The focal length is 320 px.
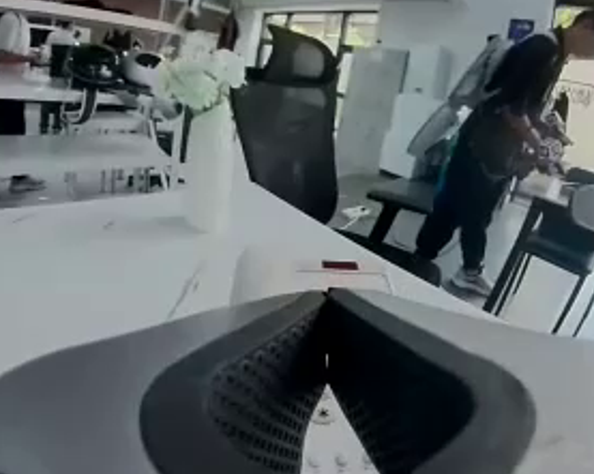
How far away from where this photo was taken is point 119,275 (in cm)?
38.8

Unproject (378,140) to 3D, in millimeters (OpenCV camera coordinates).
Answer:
(1030, -1182, 3881)

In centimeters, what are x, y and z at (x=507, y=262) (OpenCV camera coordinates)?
(87.3, 15.6, 126.0)

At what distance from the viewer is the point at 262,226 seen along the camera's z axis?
55.4cm

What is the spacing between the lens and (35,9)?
1.010 metres

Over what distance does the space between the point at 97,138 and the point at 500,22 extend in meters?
4.130

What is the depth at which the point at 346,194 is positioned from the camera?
340.2cm

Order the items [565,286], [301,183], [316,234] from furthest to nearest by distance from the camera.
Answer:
[565,286], [301,183], [316,234]

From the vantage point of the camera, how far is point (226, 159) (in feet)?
1.510

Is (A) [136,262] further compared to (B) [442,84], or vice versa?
(B) [442,84]

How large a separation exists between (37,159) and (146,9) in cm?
532.6

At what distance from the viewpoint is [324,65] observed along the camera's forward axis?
0.950 m

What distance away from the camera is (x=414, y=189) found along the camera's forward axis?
3348 mm

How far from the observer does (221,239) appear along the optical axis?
50.1cm

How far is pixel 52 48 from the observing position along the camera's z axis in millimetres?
1530

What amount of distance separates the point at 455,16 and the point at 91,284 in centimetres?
431.1

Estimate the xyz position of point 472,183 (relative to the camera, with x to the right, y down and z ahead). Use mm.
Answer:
(841, -218, 1424)

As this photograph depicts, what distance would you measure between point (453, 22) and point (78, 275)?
4.291 m

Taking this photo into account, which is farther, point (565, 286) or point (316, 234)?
point (565, 286)

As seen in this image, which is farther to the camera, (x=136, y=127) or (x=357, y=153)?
(x=357, y=153)

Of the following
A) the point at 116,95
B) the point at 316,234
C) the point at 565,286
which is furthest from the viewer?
the point at 565,286

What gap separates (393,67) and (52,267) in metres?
3.989

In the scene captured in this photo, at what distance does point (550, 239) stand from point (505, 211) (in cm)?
202.4
